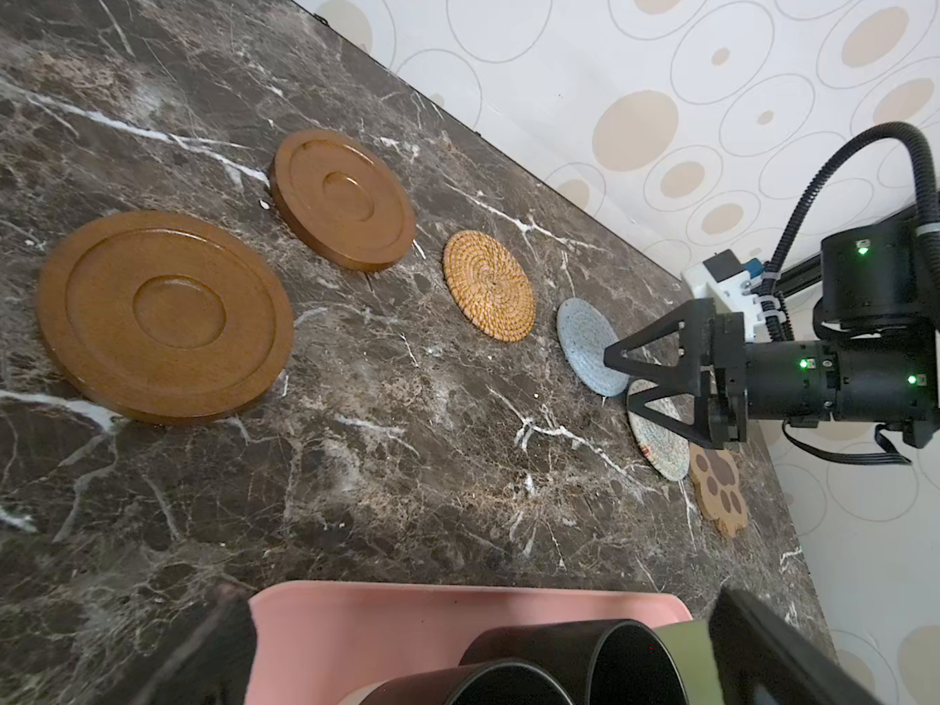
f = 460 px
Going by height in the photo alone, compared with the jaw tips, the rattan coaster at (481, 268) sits higher.
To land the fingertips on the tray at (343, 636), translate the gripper 6.7 cm left, 13.2 cm down and 8.7 cm forward.
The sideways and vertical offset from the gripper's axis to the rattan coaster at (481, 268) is 0.4 cm right and 3.3 cm down.
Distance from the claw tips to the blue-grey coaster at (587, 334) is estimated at 41.6 cm.
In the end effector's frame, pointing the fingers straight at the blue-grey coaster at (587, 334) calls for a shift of 11.5 cm right and 11.2 cm down.
